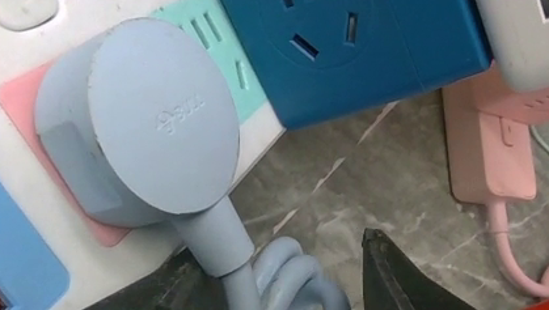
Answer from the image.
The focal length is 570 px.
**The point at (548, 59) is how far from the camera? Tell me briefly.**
Maybe 12.3 centimetres.

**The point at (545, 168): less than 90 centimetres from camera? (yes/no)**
yes

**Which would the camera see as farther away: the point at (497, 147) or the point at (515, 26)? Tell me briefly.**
The point at (497, 147), it's more distant.

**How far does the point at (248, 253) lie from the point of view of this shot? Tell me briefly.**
It's 11.6 centimetres away.

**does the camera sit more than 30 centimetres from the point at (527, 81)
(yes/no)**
no

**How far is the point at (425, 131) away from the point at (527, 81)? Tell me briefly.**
Estimated: 18.9 centimetres.

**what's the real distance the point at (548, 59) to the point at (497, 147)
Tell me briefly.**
Approximately 18.7 centimetres.

